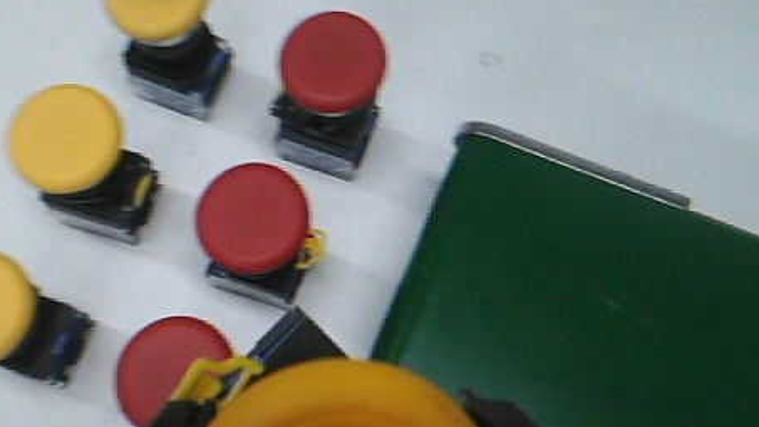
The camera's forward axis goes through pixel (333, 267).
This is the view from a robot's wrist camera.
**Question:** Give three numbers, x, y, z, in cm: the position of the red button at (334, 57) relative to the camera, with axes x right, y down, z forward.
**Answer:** [0.0, -7.2, 28.1]

